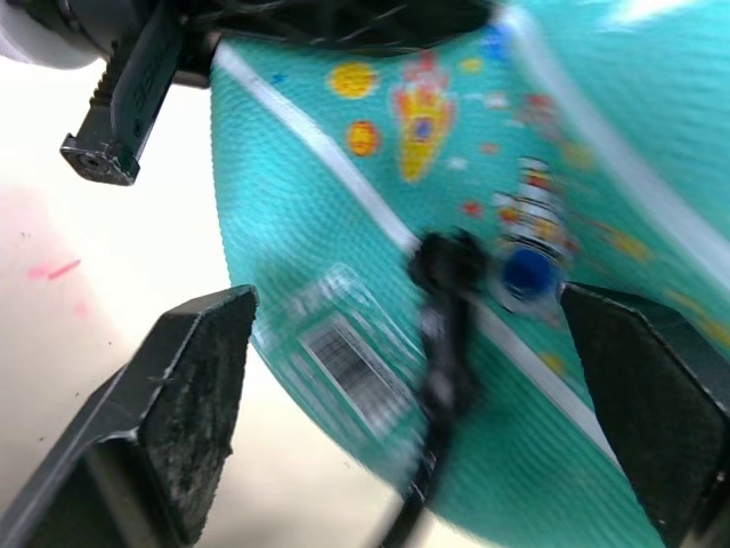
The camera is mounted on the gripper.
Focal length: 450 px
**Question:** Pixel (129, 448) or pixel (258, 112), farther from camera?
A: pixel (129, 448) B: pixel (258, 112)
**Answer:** B

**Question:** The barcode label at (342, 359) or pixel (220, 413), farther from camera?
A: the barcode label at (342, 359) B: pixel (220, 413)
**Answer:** A

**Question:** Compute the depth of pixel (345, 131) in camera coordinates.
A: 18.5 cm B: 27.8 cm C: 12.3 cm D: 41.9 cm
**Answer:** C

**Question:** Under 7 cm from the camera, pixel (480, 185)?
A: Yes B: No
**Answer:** B

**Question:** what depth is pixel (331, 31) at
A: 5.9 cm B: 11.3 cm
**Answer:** B

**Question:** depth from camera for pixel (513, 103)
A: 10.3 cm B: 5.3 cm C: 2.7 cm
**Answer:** A

